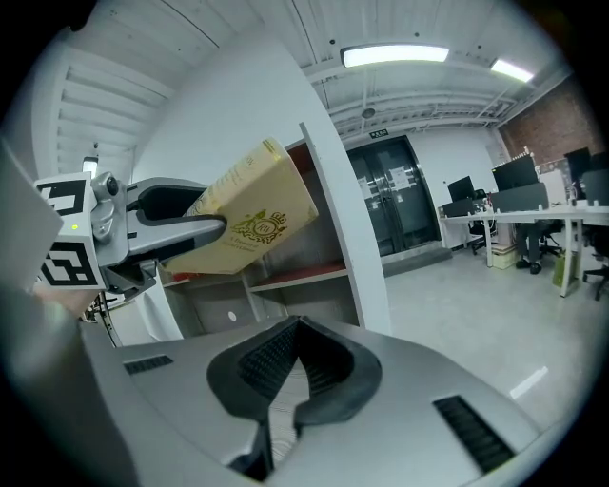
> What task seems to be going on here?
Handling a book by a shelf with grippers.
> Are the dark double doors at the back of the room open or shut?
The dark double doors are shut.
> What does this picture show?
A wide-angle view of an office where a gripper holds a cream-coloured book with a gold crest near a shelving unit, with desks and monitors in the background.
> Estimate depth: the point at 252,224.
~17.4cm.
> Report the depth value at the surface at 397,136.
~226.5cm.
